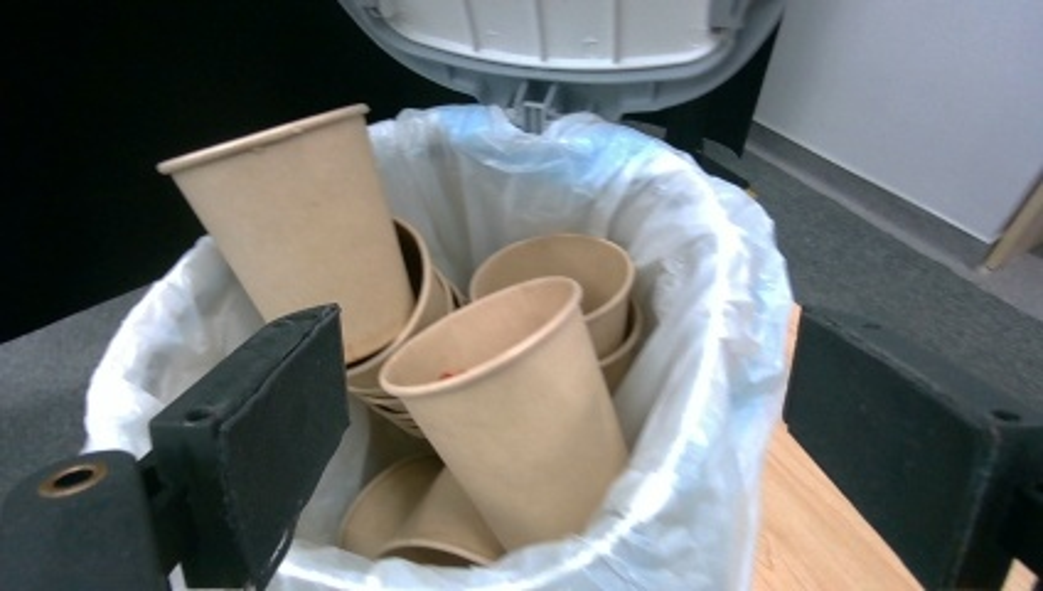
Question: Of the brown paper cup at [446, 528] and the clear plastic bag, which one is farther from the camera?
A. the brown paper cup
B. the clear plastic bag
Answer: A

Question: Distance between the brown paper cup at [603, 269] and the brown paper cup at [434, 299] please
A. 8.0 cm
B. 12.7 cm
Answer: A

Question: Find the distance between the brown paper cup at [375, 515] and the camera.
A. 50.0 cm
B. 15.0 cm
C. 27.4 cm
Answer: C

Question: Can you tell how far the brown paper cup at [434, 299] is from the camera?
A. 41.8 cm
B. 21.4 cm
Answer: B

